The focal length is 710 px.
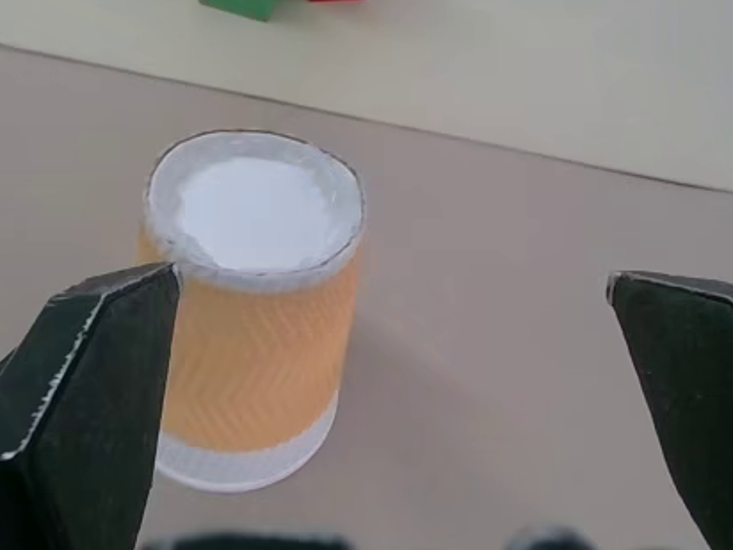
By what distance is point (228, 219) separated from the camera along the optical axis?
0.581 feet

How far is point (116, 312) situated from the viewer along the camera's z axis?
7.5cm

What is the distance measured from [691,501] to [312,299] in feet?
0.349

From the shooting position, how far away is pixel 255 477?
0.204 metres

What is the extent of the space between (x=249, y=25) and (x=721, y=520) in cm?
37.6

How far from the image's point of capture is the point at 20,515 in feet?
0.193

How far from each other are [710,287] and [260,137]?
142mm

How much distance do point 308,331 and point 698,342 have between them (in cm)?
11.3

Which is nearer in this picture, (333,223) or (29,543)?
(29,543)

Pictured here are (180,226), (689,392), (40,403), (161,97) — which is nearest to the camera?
(40,403)

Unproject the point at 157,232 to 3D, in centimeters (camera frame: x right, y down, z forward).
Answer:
(-5.0, -1.0, 16.7)

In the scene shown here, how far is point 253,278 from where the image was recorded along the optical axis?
0.164m

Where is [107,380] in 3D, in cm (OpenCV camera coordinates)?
(-2.6, 1.1, 7.1)

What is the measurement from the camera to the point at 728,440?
0.077m

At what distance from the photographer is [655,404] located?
0.092m

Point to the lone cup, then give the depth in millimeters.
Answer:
(253, 310), 168 millimeters

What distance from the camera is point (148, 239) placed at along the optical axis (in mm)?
173
